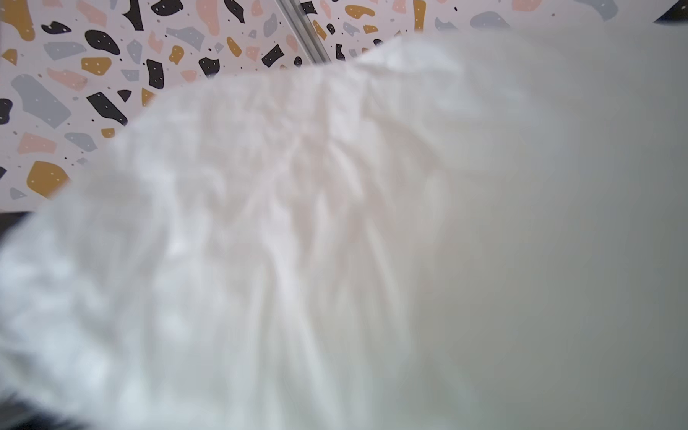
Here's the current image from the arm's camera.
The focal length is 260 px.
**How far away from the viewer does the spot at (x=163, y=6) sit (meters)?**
~0.426 m

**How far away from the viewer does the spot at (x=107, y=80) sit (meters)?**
~0.413 m

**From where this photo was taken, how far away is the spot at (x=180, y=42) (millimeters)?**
~457 mm

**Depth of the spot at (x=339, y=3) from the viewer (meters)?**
~0.476 m

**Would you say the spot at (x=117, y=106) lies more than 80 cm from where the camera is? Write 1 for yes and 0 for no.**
0

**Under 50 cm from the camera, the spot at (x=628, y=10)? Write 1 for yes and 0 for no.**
1

